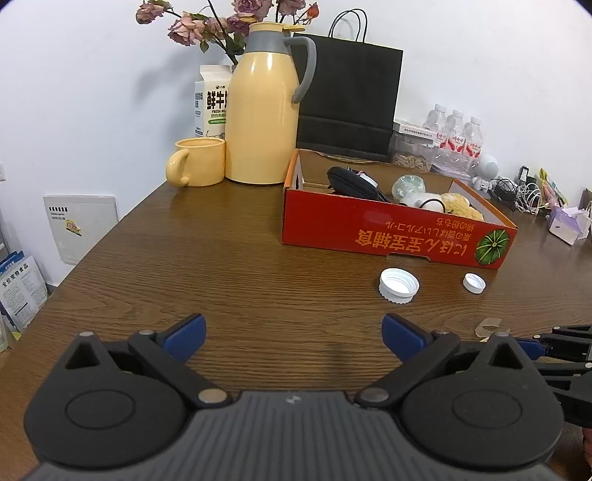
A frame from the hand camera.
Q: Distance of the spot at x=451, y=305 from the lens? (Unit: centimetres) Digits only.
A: 25.8
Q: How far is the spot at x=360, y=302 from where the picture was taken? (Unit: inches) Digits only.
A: 10.1
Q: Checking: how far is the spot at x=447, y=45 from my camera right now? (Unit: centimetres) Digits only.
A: 53.1
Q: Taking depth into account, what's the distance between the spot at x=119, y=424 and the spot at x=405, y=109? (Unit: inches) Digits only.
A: 32.0
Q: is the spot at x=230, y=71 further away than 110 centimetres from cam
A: No.
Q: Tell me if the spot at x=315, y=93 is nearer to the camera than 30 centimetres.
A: No.
